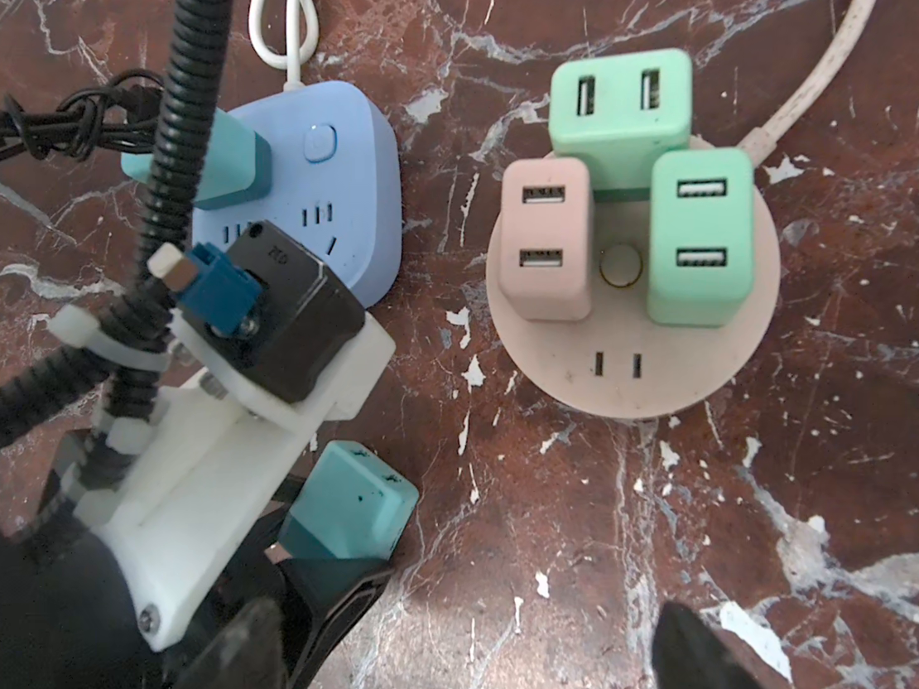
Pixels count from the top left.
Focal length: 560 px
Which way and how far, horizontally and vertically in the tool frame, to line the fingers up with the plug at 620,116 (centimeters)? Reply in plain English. The in-plane displacement from the gripper axis to the plug at 620,116 amounts to 4.9 cm right and 6.1 cm up.
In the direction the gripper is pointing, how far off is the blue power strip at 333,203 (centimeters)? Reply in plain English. The approach-axis offset between the TCP and the blue power strip at 333,203 is 17.6 cm.
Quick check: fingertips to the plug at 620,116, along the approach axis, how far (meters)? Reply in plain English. The axial distance from the jaws to the plug at 620,116 is 0.106 m.
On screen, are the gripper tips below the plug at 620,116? Yes.
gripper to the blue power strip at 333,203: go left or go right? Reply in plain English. In the photo, the blue power strip at 333,203 is found to the left of the gripper.
